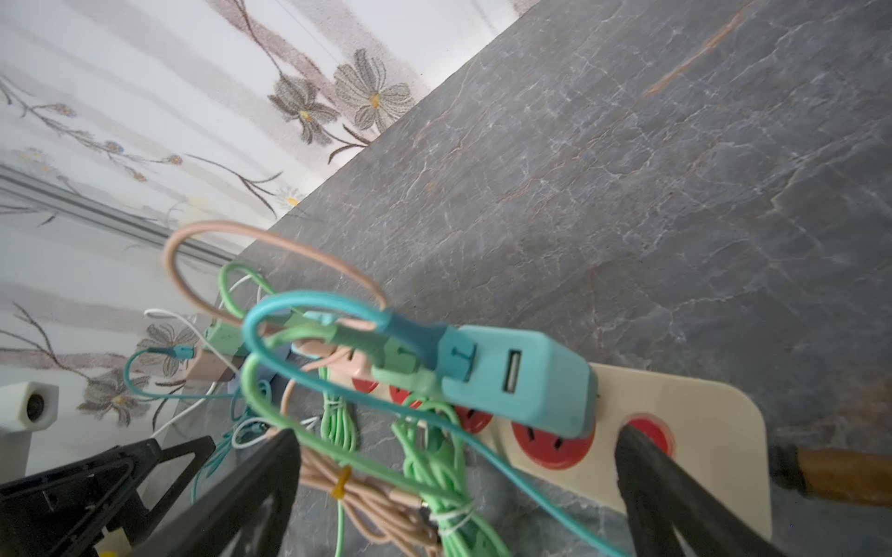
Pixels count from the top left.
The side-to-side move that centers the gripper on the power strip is 8.9 centimeters right.
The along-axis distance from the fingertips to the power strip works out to 1.6 centimeters.
